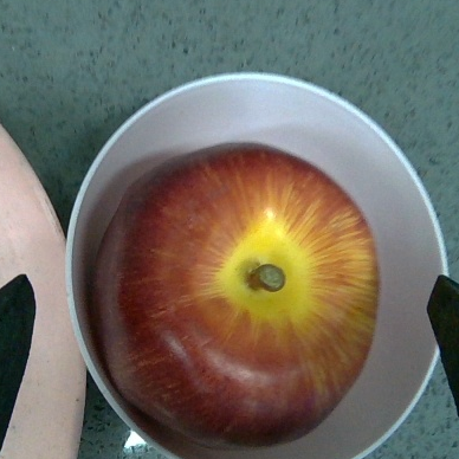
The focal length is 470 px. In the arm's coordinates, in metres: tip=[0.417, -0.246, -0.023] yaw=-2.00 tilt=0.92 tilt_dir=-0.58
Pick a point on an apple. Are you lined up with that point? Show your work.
Apple: pixel (234, 303)
Going straight down, the gripper lands at: (225, 295)
Offset right in the image ≈ 0.003 m
Offset up in the image ≈ -0.002 m
Image right, in the arm's axes = (cos(yaw), sin(yaw)) = (cos(-2.00), sin(-2.00)) = (-0.416, -0.909)
Image up, in the arm's axes = (-sin(yaw), cos(yaw)) = (0.909, -0.416)
Move = offset right × image right + offset up × image up = 0.003 × (-0.416, -0.909) + (-0.002) × (0.909, -0.416) = (-0.003, -0.002) m
Goal = tip + move = (0.417, -0.246) + (-0.003, -0.002) = (0.414, -0.248) m
Length of the move = √((-0.003)² + (-0.002)²) = 0.004 m
Lined up (within 0.02 m)? 0.004 < 0.02, so yes
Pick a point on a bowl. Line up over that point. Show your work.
Bowl: pixel (286, 114)
Going straight down, the gripper lands at: (225, 295)
Offset right in the image ≈ 0.026 m
Offset up in the image ≈ 0.060 m
Image right, in the arm's axes = (cos(yaw), sin(yaw)) = (cos(-2.00), sin(-2.00)) = (-0.416, -0.909)
Image up, in the arm's axes = (-sin(yaw), cos(yaw)) = (0.909, -0.416)
Move = offset right × image right + offset up × image up = 0.026 × (-0.416, -0.909) + 0.060 × (0.909, -0.416) = (0.044, -0.049) m
Goal = tip + move = (0.417, -0.246) + (0.044, -0.049) = (0.461, -0.295) m
Length of the move = √(0.044² + (-0.049)²) = 0.066 m
Lined up before moving (within 0.02 m)? 0.066 ≥ 0.02, so no
